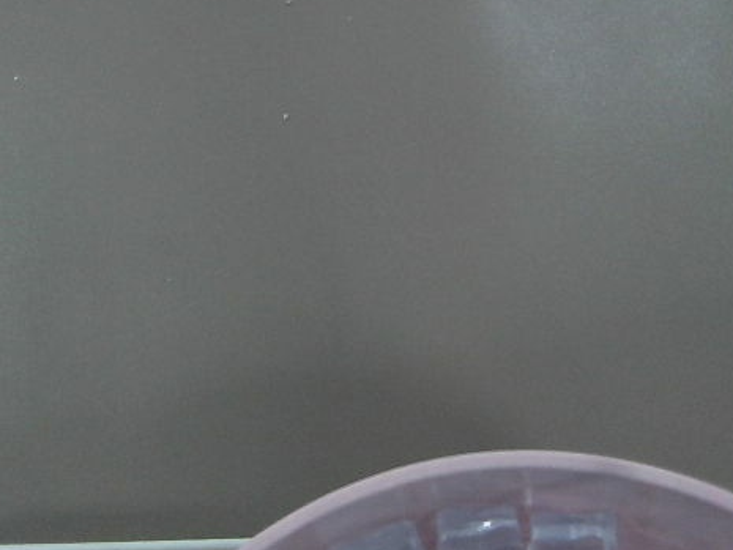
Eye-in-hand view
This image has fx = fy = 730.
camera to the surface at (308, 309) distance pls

27.5cm

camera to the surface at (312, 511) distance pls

15.6cm

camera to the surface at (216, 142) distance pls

30.2cm

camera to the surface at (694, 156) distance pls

27.7cm

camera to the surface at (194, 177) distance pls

29.8cm

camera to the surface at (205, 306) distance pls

28.0cm

